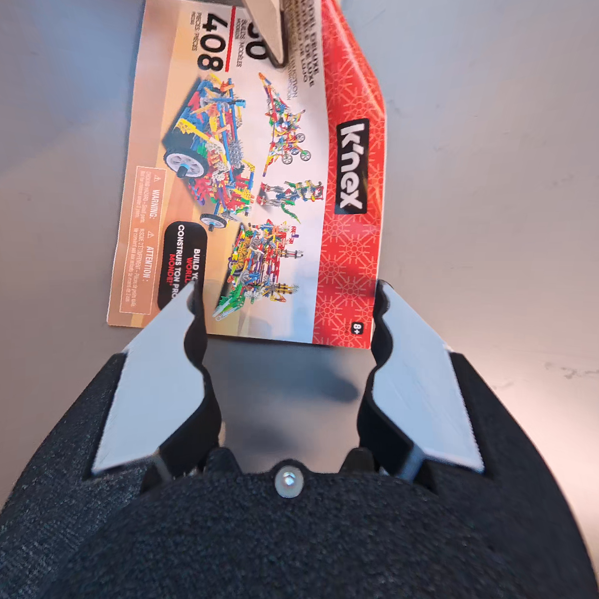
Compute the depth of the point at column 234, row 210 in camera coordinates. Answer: It's about 154mm away.
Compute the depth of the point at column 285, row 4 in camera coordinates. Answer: It's about 147mm away.
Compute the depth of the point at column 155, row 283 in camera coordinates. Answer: It's about 150mm away.
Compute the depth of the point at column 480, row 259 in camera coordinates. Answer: It's about 156mm away.
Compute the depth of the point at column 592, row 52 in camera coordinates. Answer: It's about 166mm away.
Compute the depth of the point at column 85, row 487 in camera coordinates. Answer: It's about 52mm away.
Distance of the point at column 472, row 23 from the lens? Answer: Looks like 165mm.
